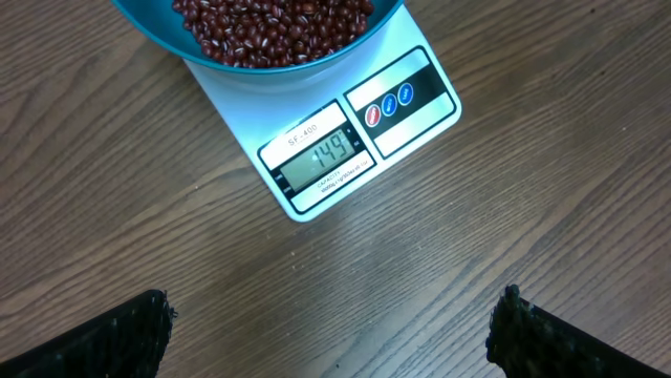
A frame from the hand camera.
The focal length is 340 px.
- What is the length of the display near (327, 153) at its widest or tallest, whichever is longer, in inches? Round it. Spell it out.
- two inches
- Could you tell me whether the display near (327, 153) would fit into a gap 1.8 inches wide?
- yep
